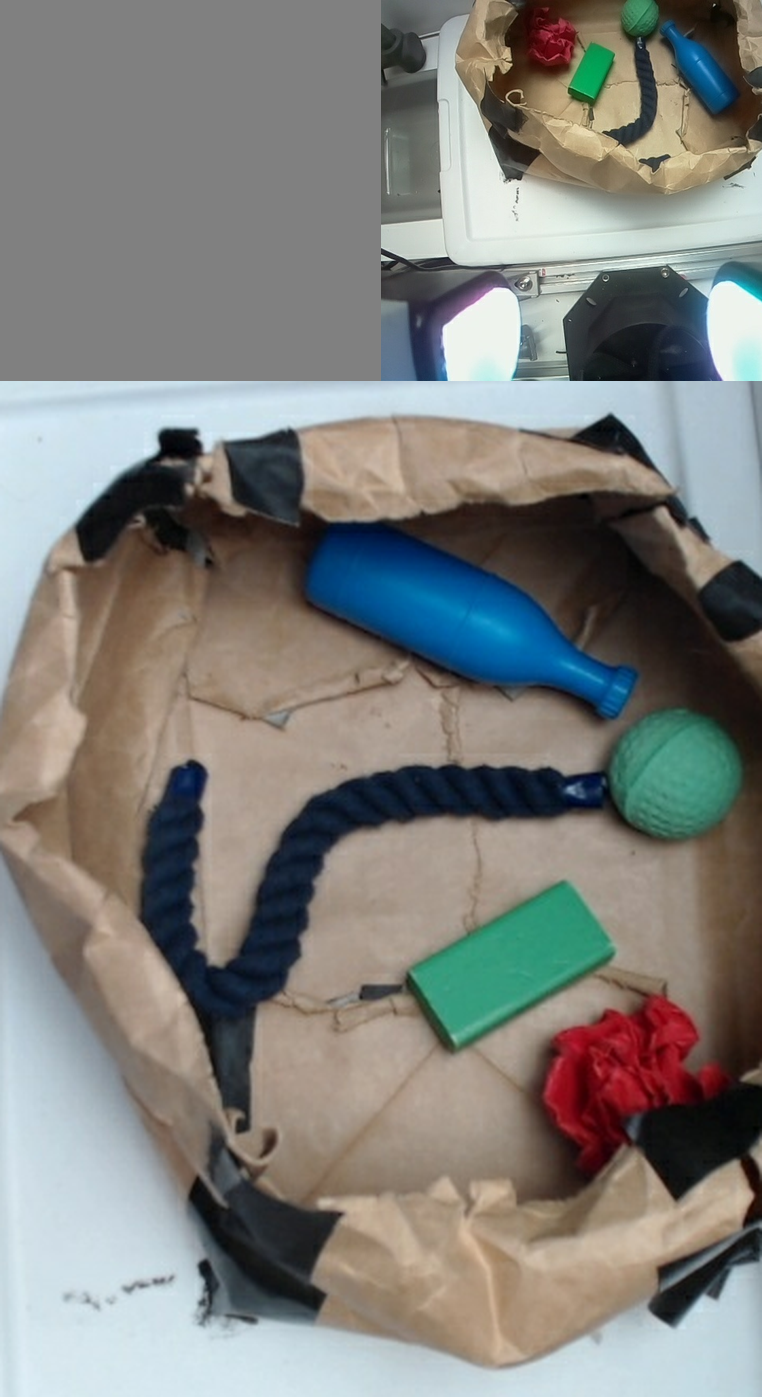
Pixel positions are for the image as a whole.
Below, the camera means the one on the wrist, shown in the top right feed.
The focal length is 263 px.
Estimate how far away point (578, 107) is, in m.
0.293
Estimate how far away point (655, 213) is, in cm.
29.1
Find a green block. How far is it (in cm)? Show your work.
Location: (591, 72)
Edges: (579, 100), (603, 47)
Span in pixels = √((603 - 579)² + (100 - 47)²) = 58 px
Physical span ≈ 6.4 cm
Depth = focal length × physical span / span in pixels = 263 × 6.4 / 58 = 29.0 cm
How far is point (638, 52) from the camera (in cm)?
28.6
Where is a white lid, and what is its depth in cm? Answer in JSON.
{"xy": [626, 227], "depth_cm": 29.1}
